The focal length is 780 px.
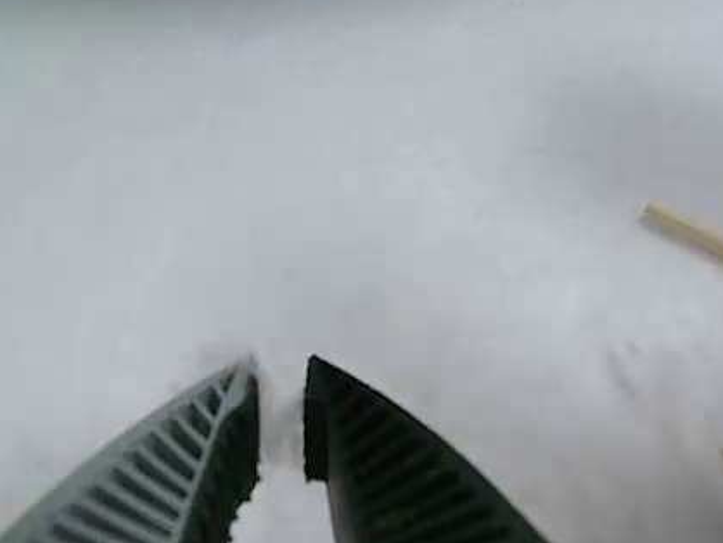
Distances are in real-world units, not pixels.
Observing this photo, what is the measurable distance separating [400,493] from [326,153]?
218 millimetres

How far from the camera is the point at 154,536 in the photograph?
9.1cm

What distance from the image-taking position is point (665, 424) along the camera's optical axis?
0.702 feet

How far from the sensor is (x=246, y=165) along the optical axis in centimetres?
30.6

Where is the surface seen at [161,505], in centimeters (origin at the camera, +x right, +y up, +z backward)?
(-2.4, -2.9, -9.6)

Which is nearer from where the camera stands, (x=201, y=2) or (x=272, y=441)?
(x=272, y=441)

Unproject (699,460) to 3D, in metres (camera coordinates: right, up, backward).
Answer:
(0.084, -0.047, -0.207)

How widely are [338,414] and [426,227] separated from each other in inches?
6.16

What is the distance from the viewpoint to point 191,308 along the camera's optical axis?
259 mm

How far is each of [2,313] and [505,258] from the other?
174 mm

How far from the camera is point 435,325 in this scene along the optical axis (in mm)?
243

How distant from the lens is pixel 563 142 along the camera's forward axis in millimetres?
292

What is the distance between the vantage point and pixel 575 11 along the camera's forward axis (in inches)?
13.74

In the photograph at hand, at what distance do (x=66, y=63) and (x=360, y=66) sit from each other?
153 mm

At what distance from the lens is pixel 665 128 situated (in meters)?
0.290

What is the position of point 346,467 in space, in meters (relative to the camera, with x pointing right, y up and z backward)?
(-0.002, -0.027, -0.109)

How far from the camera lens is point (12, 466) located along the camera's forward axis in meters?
0.228

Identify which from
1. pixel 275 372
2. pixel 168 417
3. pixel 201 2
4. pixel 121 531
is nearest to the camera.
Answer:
pixel 121 531

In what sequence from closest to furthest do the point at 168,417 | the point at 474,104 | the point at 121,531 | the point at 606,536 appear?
the point at 121,531, the point at 168,417, the point at 606,536, the point at 474,104

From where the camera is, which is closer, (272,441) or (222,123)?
(272,441)

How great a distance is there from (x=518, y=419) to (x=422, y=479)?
122mm

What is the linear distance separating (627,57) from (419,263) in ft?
0.446
